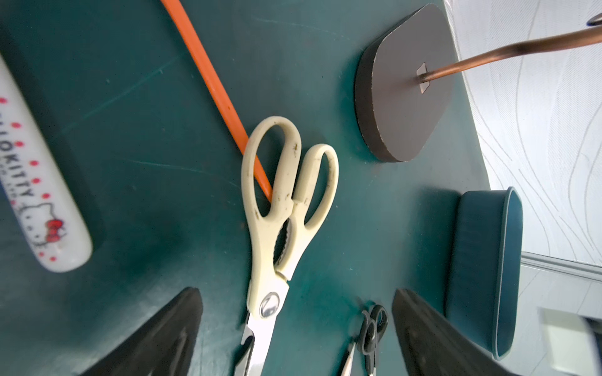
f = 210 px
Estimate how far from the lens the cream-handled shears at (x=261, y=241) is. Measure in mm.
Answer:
about 125mm
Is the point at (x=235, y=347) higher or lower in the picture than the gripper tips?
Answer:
lower
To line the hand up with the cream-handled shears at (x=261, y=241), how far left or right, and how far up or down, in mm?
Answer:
22mm left; 2mm up
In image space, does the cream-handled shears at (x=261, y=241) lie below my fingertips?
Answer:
no
